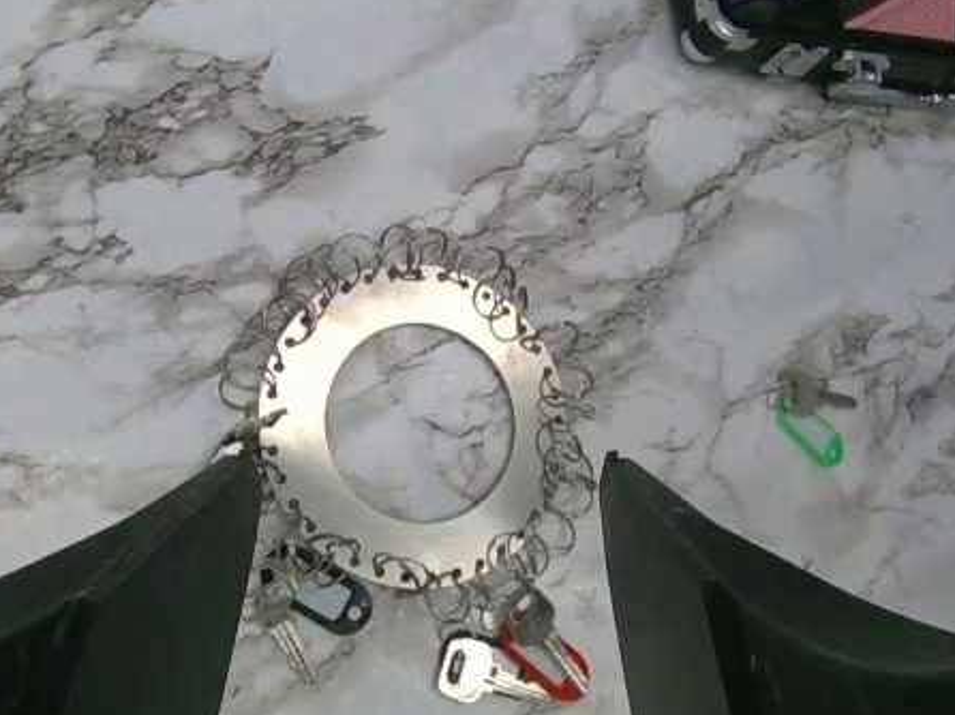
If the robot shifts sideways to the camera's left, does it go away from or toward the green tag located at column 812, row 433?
away from
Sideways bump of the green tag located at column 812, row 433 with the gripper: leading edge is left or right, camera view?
right
